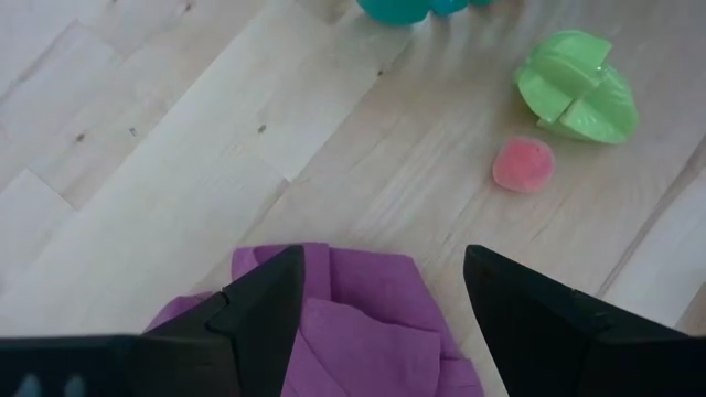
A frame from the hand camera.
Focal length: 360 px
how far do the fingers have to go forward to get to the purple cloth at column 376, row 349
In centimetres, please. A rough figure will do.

4 centimetres

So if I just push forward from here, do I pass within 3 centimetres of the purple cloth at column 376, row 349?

No

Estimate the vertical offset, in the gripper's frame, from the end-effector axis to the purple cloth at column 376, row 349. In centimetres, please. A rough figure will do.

7 centimetres down

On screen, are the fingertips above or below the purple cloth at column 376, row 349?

Above

